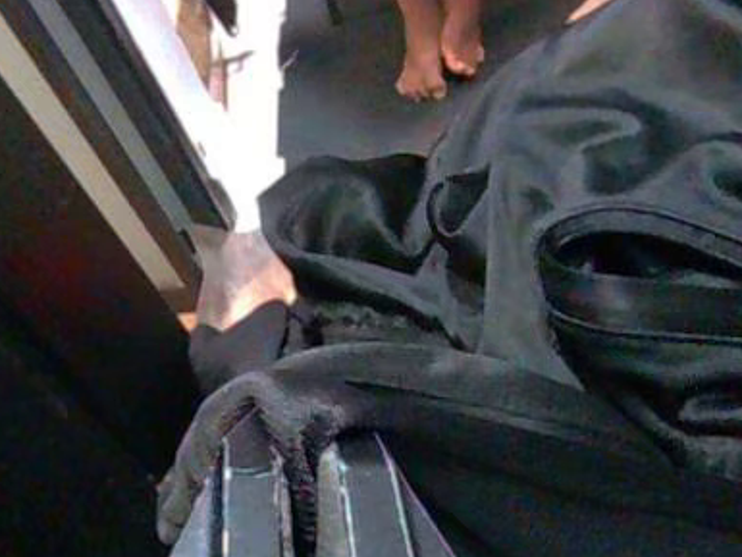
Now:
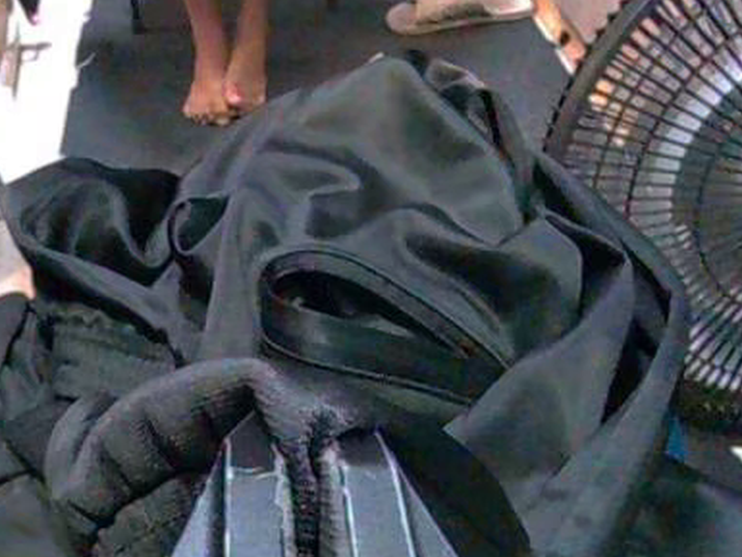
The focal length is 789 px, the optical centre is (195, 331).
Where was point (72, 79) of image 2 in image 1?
[278, 82]
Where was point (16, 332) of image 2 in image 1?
[283, 339]
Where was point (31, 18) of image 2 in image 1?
[231, 31]
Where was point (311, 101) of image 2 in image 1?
[562, 46]
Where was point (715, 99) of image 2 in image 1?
out of view
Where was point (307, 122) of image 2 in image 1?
[565, 70]
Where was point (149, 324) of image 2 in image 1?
[420, 313]
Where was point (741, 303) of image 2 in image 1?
out of view
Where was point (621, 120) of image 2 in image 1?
out of view
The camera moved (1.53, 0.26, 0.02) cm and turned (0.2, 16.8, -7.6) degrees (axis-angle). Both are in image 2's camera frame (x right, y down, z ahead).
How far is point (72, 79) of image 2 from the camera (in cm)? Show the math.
Match in image 1: (278, 82)
Lens distortion: small
With the camera's turn undone = (278, 82) rotated by (-0.2, -16.8, 7.6) degrees = (78, 81)
Disparity in x = 78 - 72 = 6 px, too small to triangulate
Depth by eye ≈ 150.0 cm
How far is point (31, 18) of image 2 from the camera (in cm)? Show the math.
Match in image 1: (231, 31)
Lens distortion: small
With the camera's turn undone = (231, 31) rotated by (-0.2, -16.8, 7.6) degrees = (37, 19)
Disparity in x = 37 - 31 = 6 px, too small to triangulate
Depth by eye ≈ 156.6 cm
